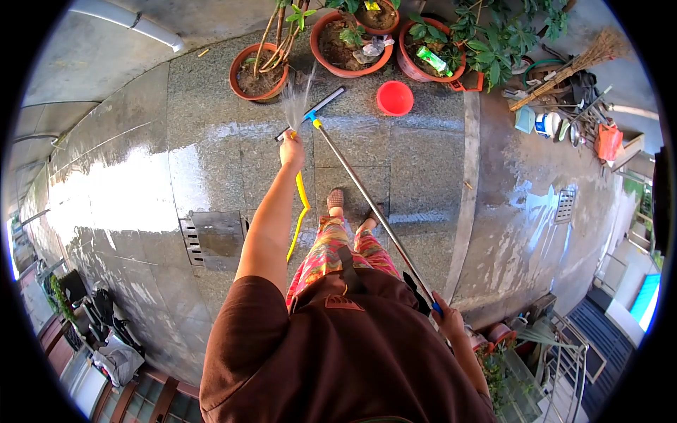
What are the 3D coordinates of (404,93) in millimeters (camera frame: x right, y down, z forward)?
(345, -564, 1008)

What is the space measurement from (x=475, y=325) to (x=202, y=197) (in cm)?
286.0

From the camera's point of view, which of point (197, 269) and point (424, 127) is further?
point (197, 269)

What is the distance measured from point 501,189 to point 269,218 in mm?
1790

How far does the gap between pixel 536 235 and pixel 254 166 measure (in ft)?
8.873

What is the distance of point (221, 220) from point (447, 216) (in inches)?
60.44

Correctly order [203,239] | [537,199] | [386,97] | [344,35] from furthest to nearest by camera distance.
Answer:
[537,199], [203,239], [386,97], [344,35]

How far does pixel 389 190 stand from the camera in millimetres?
1298

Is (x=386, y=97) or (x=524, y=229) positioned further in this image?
(x=524, y=229)

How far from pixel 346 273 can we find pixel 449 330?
32.4 cm

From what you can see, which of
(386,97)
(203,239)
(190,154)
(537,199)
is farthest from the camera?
(537,199)

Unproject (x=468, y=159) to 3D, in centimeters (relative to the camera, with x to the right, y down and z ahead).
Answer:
(89.6, -27.7, 128.8)

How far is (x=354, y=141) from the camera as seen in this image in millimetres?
1209

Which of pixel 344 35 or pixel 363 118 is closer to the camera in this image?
pixel 344 35

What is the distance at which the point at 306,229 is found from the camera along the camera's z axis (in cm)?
135.1

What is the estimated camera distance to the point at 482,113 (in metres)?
1.265

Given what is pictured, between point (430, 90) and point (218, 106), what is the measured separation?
51.66 inches

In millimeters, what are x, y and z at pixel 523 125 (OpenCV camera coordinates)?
(1578, -637, 1266)

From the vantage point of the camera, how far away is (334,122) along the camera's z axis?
1174mm

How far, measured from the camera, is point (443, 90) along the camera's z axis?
3.597ft

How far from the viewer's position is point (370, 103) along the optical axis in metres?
1.154

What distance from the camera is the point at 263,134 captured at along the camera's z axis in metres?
1.171

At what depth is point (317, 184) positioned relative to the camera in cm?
126.2
